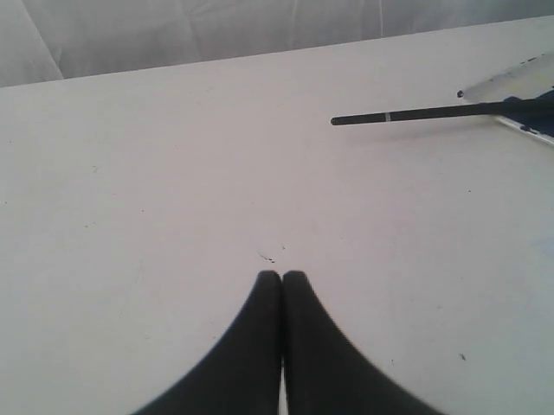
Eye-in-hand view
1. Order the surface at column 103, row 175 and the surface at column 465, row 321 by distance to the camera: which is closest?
The surface at column 465, row 321
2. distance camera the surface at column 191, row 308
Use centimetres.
30.9 cm
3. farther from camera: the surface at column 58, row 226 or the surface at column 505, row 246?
The surface at column 58, row 226
